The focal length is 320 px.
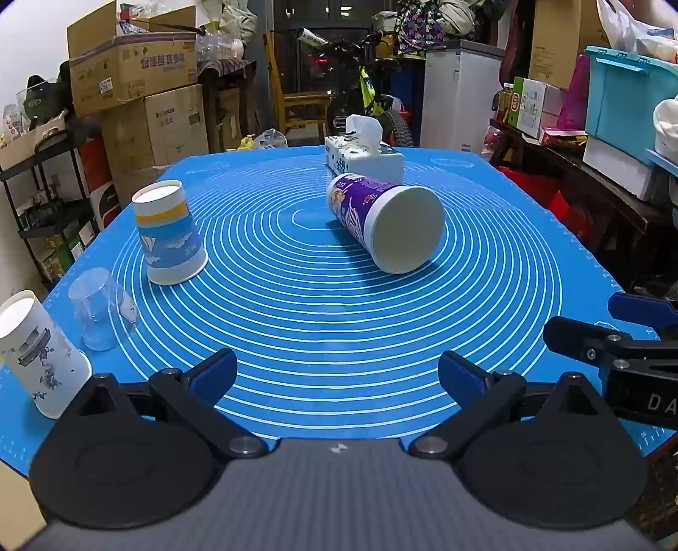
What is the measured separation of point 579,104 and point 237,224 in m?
1.013

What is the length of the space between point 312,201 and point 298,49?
9.171ft

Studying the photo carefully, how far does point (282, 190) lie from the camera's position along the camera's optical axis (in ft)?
1.469

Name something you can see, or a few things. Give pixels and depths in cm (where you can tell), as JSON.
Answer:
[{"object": "tissue box", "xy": [365, 155], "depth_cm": 42.2}, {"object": "blue mat", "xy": [322, 322], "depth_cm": 24.0}, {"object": "white printed cup", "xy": [40, 354]}, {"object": "clear plastic cup", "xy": [100, 312]}, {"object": "purple-and-white paper cup", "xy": [382, 221], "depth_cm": 25.0}, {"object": "blue-and-white paper cup", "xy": [170, 235], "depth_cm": 25.3}]

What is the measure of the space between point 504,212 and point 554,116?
76.7 centimetres

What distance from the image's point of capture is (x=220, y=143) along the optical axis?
55.30 inches

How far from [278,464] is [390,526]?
2.5cm

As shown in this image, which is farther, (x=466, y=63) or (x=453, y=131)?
(x=453, y=131)

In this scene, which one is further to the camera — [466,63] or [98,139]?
[466,63]

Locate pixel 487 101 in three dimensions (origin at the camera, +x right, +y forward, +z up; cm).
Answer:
(71.0, 123.9, 84.6)

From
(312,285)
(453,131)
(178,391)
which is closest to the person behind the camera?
(178,391)

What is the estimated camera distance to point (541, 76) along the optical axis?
0.810 meters

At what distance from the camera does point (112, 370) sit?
0.190 m

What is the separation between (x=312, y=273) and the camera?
290 millimetres

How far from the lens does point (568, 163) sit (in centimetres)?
68.8

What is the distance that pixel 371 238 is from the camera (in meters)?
0.253

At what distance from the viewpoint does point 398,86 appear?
2.075 meters

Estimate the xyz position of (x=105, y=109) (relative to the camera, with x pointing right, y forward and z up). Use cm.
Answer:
(-74.9, 69.4, 53.1)
